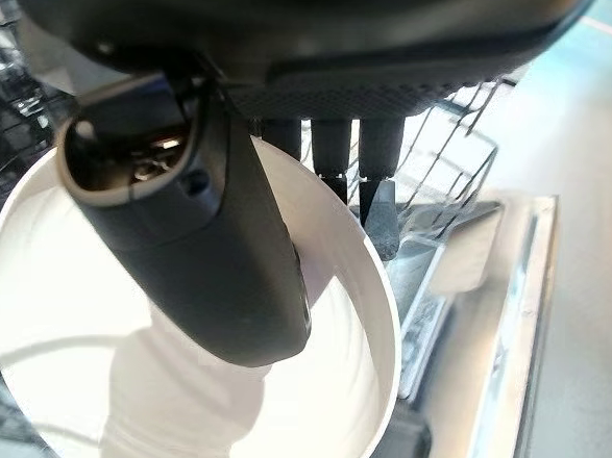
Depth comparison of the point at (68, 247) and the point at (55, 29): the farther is the point at (68, 247).
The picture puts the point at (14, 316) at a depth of 5.1 inches.
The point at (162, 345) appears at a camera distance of 5.9 inches.
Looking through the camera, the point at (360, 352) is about 4.7 inches away.
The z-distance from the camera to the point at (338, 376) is 4.9 inches.
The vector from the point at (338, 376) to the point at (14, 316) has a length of 5.5 inches.
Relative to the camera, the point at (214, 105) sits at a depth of 2.1 inches.
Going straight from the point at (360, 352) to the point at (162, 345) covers 3.8 inches.
